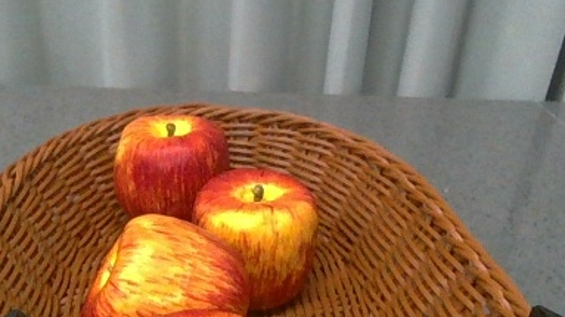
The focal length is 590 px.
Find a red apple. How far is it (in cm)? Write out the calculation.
Location: (167, 155)
Endpoints: (115, 161), (225, 170)
Apparent span = sqrt((225 - 115)^2 + (170 - 161)^2) = 110 px
Real span: about 6.4 cm
Distance from the camera = focal length * real span / apparent span = 590 * 6.4 / 110 = 34.3 cm
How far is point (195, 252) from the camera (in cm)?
24.6
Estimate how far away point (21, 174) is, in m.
0.33
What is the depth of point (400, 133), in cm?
55.6
